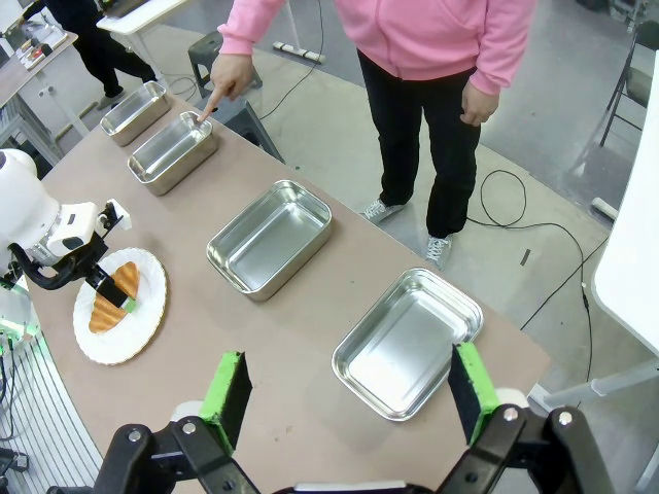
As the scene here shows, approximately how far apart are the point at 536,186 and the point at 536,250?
14.32 inches

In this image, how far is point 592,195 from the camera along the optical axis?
1535 millimetres

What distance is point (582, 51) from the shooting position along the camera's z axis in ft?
6.801

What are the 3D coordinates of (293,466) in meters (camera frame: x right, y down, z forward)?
(-0.049, 0.286, 0.444)

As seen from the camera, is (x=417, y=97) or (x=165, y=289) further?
(x=417, y=97)

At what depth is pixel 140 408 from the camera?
510 mm

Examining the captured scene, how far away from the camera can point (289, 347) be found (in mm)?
526

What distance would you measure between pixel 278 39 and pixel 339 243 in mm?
2627

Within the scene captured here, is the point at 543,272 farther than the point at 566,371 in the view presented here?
Yes

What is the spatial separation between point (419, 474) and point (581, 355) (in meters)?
1.201

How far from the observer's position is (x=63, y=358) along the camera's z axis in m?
0.570

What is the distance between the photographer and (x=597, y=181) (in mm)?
1563

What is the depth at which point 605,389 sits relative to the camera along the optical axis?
2.426 ft

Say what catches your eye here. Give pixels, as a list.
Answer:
- container [173,153]

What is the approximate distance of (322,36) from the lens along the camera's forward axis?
246.4 centimetres

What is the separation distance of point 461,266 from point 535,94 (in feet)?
4.369

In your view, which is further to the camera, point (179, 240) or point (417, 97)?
point (417, 97)

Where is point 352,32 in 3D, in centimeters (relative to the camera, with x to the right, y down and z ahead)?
(5.3, -53.1, 78.2)
